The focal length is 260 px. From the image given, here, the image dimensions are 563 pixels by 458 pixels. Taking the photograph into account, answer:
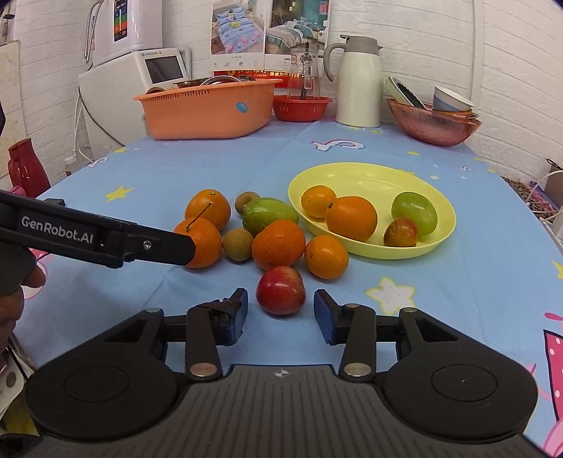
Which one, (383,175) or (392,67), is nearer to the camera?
(383,175)

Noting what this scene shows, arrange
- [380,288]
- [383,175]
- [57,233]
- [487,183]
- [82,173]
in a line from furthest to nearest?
1. [82,173]
2. [487,183]
3. [383,175]
4. [380,288]
5. [57,233]

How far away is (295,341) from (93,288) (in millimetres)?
169

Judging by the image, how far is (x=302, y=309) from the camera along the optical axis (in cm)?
16.8

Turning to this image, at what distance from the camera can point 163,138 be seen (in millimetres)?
558

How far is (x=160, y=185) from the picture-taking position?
0.338 meters

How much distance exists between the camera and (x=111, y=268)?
19.5 cm

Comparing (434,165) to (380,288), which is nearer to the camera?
(380,288)

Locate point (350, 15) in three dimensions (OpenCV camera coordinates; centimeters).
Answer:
(20.1, -62.8, 56.2)

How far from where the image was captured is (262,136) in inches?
20.59

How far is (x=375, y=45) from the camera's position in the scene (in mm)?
539

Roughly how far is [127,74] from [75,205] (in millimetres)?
597

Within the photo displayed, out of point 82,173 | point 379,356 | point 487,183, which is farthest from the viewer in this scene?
point 82,173

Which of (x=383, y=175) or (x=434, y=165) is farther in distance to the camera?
(x=434, y=165)

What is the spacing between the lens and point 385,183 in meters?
0.319

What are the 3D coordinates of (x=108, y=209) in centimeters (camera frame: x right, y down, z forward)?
(-22.5, -2.6, 28.7)

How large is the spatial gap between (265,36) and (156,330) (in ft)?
2.835

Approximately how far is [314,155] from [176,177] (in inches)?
8.64

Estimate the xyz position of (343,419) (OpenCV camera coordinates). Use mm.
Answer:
(12, 37, 40)

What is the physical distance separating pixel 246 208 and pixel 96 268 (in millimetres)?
152

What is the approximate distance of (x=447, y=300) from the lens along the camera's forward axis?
166 millimetres

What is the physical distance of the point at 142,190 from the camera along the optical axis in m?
0.325

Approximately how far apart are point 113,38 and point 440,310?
109.6 centimetres
